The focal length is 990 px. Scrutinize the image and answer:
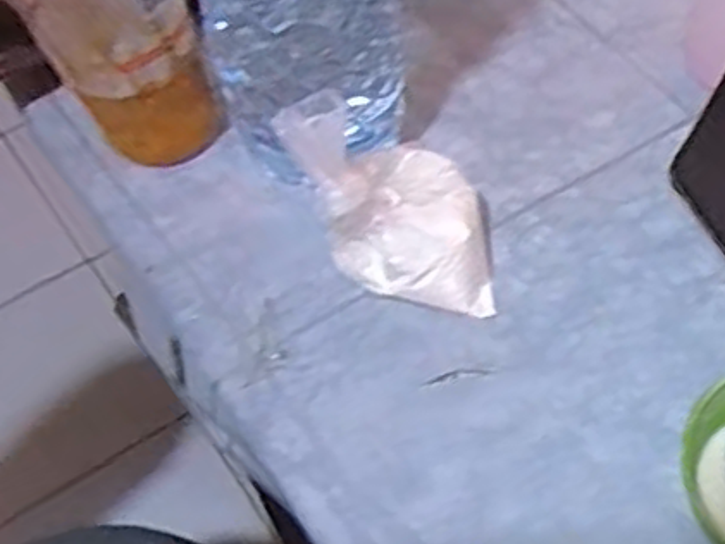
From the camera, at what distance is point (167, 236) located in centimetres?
50.5

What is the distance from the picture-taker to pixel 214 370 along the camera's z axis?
0.462 metres

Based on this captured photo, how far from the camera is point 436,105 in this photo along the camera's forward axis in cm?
54.6

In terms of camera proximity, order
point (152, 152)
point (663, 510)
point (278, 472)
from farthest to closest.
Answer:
point (152, 152) > point (278, 472) > point (663, 510)

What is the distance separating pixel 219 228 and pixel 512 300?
0.150 meters

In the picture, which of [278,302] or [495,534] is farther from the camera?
[278,302]

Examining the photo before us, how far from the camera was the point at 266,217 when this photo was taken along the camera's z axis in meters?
0.509

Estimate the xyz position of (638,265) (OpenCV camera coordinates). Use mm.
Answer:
(134, -3, 473)

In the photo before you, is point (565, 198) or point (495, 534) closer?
point (495, 534)

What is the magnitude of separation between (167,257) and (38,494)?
3.195 ft

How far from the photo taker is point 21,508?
4.483ft

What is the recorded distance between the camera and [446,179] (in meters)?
0.475

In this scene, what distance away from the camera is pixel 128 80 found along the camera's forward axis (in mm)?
485

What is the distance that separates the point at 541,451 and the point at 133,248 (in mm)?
233

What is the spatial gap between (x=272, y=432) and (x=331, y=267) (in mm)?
86

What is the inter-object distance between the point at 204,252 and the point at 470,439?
16.1 centimetres

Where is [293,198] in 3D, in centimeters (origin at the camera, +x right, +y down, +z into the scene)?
(-3.3, -3.6, 51.5)

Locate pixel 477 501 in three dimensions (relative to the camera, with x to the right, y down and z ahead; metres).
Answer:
(0.048, 0.096, 0.409)

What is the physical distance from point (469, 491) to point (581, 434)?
0.057 metres

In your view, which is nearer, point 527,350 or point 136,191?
point 527,350

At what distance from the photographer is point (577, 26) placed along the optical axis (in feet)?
1.879

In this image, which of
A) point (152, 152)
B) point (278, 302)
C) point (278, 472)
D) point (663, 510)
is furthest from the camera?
point (152, 152)

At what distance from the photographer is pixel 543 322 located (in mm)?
460
